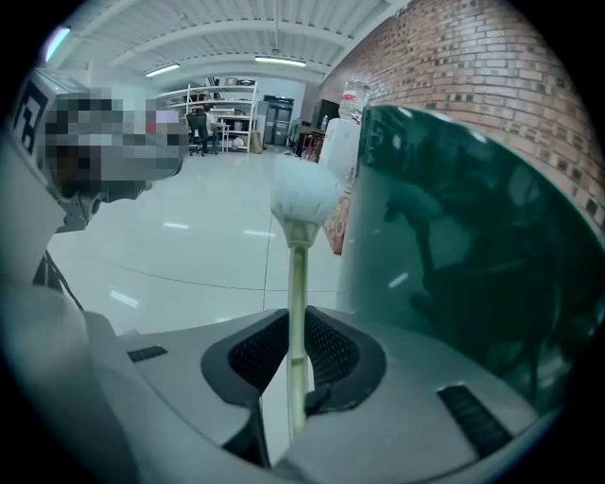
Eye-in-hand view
real distance the spot at pixel column 244, row 189 to the spot at pixel column 319, row 303: 134.2 cm
camera proximity the spot at pixel column 287, row 259 vs the spot at pixel column 212, row 198: the spot at pixel column 287, row 259
white-bristled brush in frame: yes
